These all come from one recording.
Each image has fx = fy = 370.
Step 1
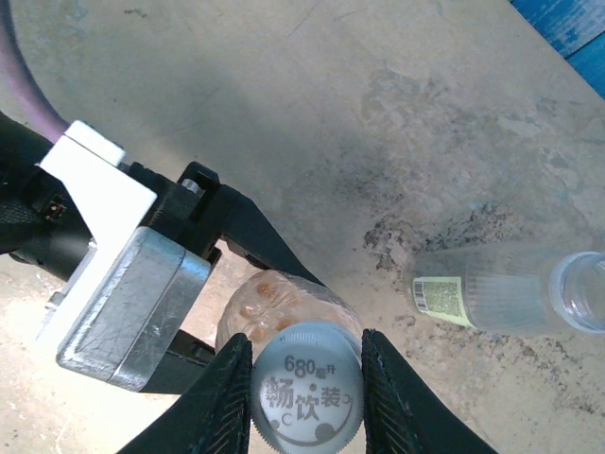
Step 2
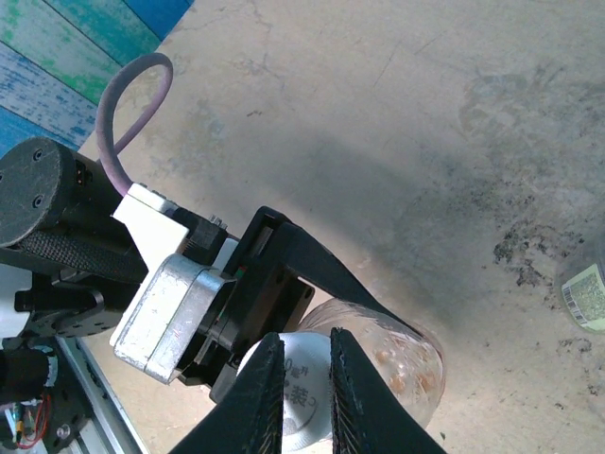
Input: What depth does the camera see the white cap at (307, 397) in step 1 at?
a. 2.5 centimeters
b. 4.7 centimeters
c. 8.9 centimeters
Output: c.
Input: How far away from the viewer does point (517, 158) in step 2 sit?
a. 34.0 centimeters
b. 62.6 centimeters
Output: a.
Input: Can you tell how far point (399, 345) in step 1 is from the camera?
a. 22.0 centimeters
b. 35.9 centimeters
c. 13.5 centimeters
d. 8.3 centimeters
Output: b.
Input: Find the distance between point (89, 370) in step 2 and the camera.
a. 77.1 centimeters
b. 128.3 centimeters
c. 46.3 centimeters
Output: c.
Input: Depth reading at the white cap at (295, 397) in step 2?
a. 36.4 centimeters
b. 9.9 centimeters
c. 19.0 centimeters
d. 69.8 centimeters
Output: b.
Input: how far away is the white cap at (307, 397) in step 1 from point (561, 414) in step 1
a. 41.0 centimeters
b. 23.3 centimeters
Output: a.
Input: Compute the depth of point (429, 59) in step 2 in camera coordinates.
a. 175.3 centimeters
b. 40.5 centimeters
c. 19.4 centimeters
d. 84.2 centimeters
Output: b.
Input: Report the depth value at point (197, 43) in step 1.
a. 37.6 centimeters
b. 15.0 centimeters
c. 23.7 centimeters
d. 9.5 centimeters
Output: a.
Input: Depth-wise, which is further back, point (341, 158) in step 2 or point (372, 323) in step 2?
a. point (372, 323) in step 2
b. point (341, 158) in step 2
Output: b.
